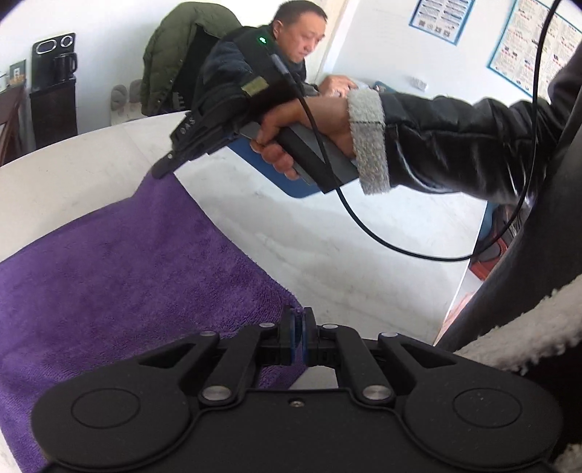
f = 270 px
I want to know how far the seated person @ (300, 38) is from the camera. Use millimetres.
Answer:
677
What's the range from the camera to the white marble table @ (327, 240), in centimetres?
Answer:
34
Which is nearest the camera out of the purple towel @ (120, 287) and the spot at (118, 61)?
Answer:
purple towel @ (120, 287)
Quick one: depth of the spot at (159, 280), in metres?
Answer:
0.22
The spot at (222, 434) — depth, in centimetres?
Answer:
4
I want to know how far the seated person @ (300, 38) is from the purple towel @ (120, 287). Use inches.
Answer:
34
